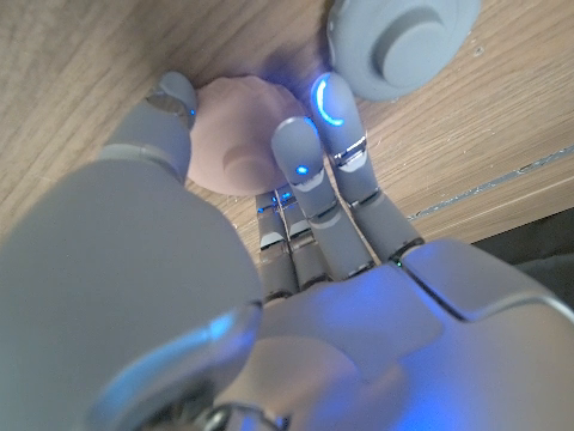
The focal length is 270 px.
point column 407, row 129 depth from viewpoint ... 17.6 cm
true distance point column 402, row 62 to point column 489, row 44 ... 7.1 cm
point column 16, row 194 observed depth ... 16.9 cm
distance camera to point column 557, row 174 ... 28.1 cm
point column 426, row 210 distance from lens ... 29.9 cm
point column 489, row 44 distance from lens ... 13.2 cm
